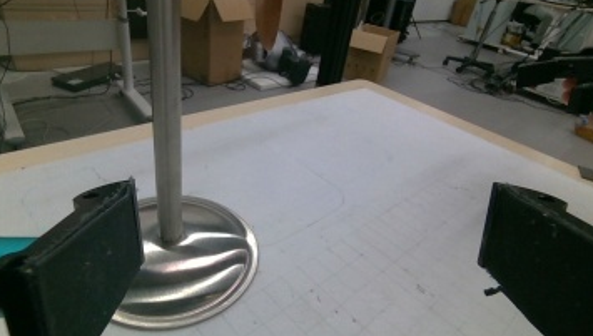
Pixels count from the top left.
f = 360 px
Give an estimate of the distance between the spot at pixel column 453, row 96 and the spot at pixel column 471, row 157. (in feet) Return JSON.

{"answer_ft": 8.7}

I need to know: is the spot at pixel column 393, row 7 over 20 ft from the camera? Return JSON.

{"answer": false}

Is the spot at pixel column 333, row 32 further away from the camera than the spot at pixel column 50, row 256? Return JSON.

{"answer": true}

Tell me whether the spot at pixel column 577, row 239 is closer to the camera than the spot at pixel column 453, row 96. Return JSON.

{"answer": true}

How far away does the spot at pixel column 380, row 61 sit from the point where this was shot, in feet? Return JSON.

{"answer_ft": 8.8}

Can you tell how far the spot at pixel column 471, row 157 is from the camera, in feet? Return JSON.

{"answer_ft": 1.8}

